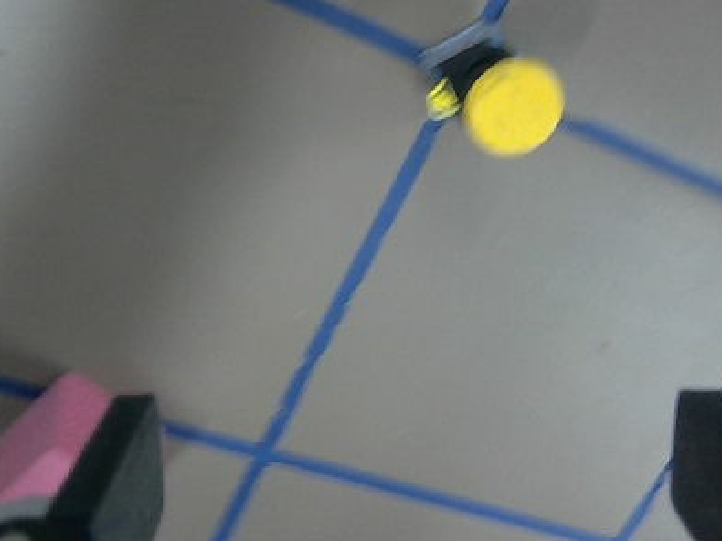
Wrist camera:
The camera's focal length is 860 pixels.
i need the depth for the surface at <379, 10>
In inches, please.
About 14.6 in
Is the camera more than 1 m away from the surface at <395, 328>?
No
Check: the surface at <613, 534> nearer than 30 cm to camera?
No
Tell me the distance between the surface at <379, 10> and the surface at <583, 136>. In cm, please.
About 12.2 cm
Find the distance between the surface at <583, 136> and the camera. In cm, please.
About 41.7 cm
